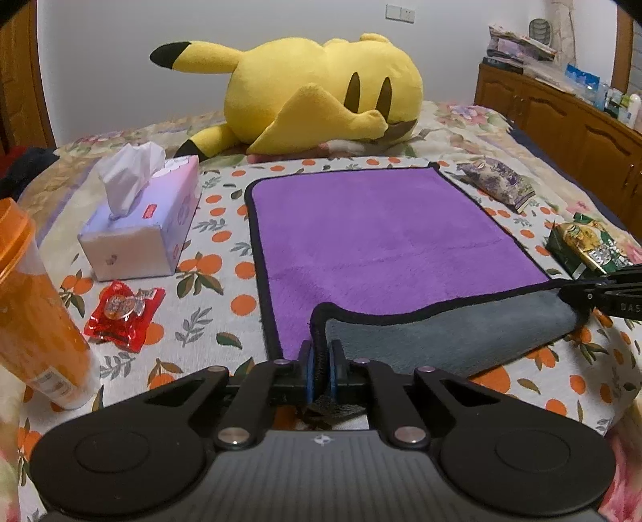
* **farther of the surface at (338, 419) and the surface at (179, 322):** surface at (179, 322)
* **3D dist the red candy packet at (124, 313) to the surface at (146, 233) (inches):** 2.6
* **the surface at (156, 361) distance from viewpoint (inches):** 7.1
